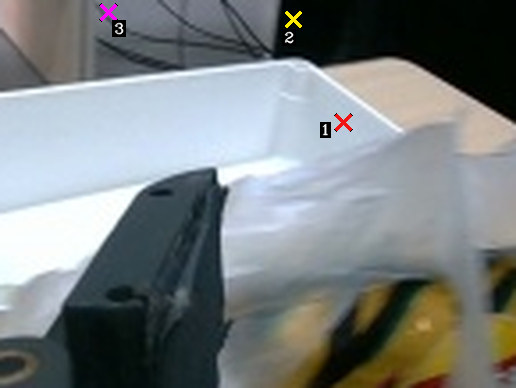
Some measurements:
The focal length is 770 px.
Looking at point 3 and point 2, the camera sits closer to point 2.
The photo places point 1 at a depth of 0.6 m.
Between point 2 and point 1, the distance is 0.7 m.
